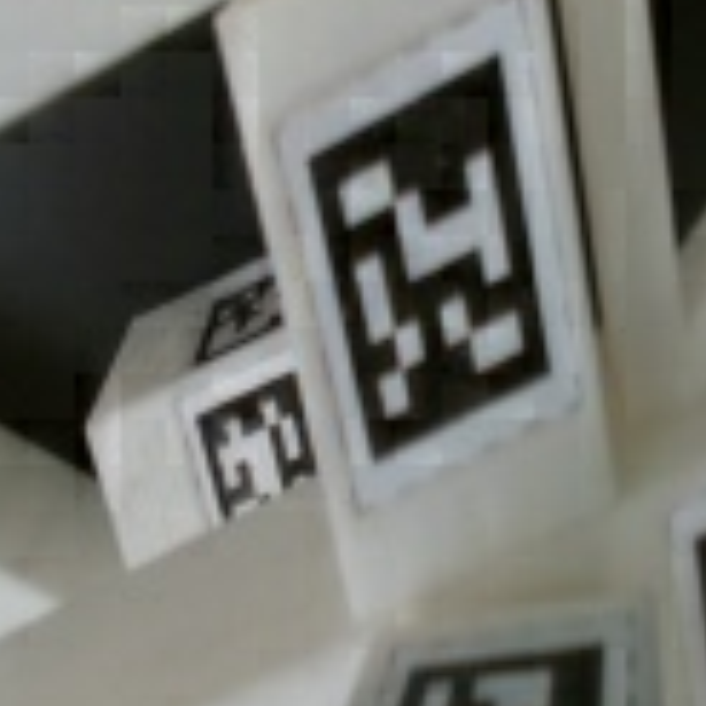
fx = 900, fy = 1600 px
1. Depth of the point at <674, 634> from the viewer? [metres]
It's 0.096 m away.
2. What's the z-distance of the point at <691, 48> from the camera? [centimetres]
18.0 cm, roughly.
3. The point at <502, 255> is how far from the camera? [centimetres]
It's 9.0 cm away.
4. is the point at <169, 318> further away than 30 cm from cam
no
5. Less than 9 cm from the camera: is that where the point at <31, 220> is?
no
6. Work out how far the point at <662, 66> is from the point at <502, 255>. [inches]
Approximately 4.2 in.
